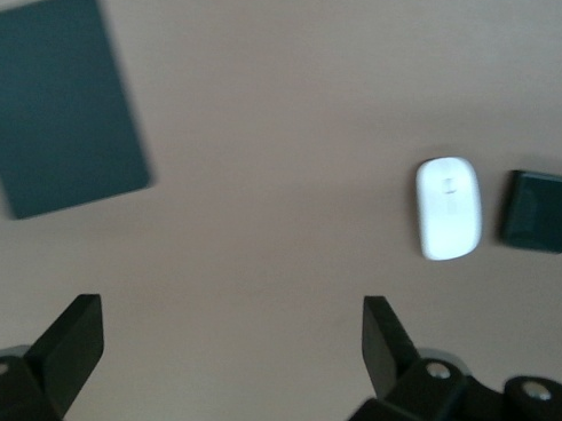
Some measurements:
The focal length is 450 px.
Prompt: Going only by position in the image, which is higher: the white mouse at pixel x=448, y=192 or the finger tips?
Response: the white mouse at pixel x=448, y=192

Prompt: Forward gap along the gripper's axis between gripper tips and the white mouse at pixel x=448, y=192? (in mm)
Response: roughly 282 millimetres

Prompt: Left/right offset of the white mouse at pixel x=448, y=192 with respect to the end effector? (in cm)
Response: right 19.9 centimetres

